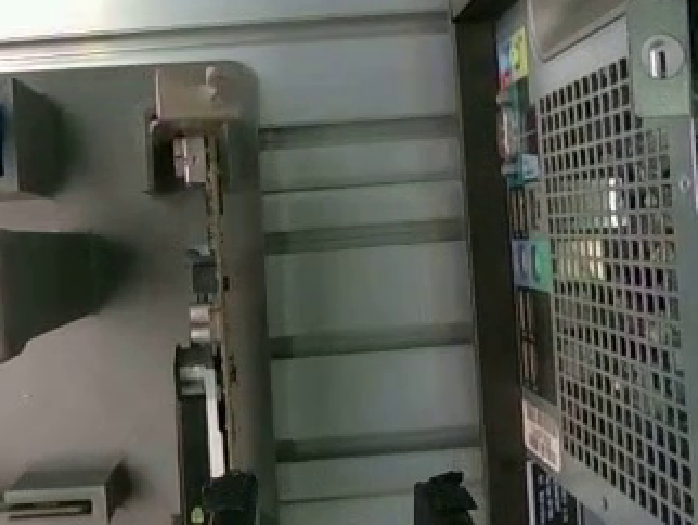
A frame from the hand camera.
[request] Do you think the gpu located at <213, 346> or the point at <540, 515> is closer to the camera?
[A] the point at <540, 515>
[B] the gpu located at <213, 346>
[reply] B
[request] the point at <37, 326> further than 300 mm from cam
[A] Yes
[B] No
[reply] B
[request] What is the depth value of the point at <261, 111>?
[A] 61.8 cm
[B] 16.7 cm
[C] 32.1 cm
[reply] C
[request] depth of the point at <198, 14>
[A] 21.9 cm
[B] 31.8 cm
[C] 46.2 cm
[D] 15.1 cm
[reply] B
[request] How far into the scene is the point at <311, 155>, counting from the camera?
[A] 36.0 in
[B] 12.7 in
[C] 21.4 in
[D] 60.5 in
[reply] B
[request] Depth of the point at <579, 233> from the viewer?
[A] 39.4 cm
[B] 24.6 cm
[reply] B
